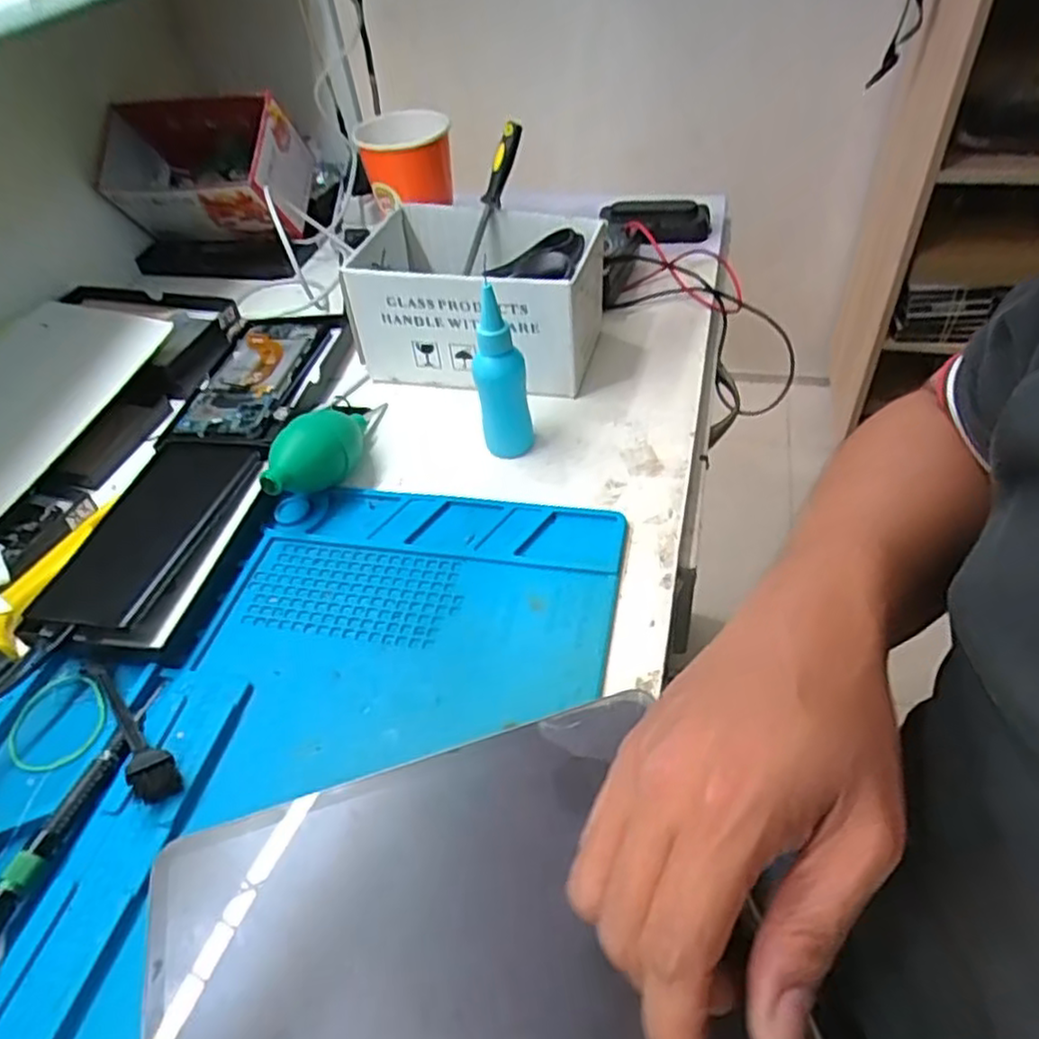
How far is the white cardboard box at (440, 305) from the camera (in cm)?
55.8
